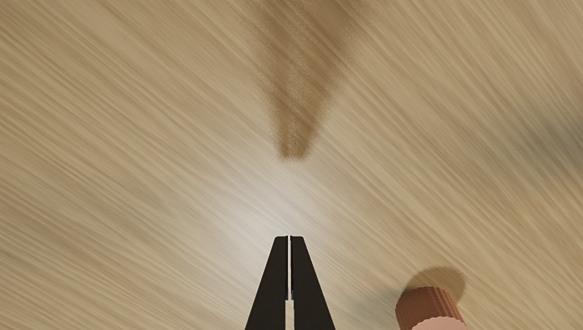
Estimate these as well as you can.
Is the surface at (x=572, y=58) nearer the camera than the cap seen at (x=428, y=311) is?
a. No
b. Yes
b. Yes

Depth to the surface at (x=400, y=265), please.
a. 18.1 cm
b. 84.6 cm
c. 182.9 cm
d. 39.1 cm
a. 18.1 cm

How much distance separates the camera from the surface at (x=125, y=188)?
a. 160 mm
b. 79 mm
a. 160 mm

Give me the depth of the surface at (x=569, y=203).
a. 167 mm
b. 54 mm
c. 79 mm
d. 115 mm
a. 167 mm

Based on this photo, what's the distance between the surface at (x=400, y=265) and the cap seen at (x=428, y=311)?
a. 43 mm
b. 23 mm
b. 23 mm

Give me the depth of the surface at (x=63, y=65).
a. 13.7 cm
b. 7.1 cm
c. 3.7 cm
a. 13.7 cm

